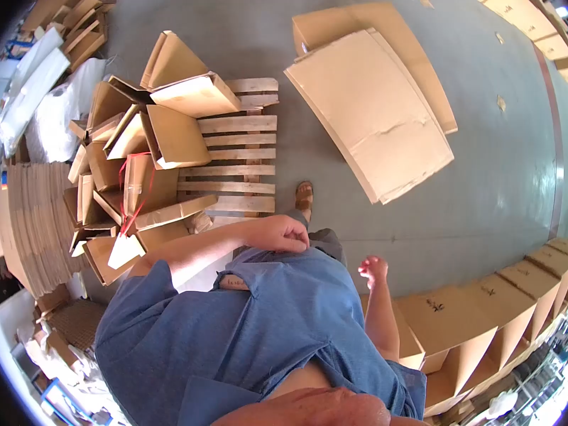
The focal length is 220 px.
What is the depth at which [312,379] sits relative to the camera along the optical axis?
18.5cm

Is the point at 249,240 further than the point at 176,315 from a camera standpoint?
Yes

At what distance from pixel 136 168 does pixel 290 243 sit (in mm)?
865

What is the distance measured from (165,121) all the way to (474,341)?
2.392 m

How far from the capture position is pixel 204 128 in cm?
119.1

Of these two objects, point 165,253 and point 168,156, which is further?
point 168,156

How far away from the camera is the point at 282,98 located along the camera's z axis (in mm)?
1212

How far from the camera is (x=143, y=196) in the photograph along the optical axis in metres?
0.915

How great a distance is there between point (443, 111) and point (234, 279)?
1233 millimetres

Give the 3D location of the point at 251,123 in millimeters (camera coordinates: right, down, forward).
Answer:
(-191, -518, 1187)

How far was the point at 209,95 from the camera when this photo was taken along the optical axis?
0.815m

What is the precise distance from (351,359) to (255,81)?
136.1 centimetres

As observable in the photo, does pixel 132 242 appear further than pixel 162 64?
Yes

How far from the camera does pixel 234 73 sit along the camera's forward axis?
3.587ft

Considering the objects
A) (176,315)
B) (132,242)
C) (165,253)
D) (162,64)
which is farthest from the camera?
(132,242)

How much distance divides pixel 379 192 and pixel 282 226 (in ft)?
2.361

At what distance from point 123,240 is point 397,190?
4.496 ft

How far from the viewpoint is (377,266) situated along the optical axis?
61.1 cm

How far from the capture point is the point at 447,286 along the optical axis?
1.281 m

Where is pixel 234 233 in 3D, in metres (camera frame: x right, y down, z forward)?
(-0.093, 0.039, 0.405)

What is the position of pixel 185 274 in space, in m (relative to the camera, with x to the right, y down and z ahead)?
(-0.200, 0.125, 0.399)

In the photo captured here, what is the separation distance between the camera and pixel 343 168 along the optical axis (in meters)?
1.384

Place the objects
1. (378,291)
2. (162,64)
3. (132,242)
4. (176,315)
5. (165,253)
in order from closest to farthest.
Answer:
(176,315)
(165,253)
(378,291)
(162,64)
(132,242)
